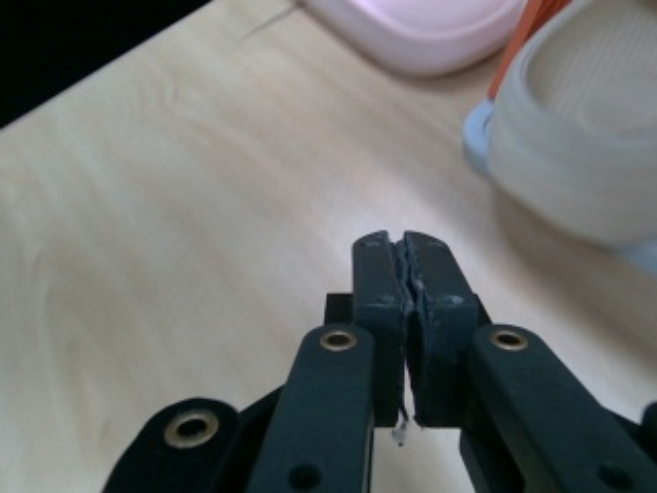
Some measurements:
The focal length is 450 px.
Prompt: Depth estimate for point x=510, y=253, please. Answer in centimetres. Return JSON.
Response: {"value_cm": 18.5}

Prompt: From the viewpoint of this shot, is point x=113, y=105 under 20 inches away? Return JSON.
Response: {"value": true}

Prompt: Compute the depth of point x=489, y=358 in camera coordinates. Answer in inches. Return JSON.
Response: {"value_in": 2.6}

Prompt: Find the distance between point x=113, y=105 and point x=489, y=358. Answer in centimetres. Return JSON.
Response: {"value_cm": 33.1}

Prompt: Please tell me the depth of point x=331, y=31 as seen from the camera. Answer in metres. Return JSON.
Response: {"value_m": 0.305}

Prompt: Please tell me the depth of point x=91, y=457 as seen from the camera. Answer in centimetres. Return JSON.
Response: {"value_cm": 18.7}

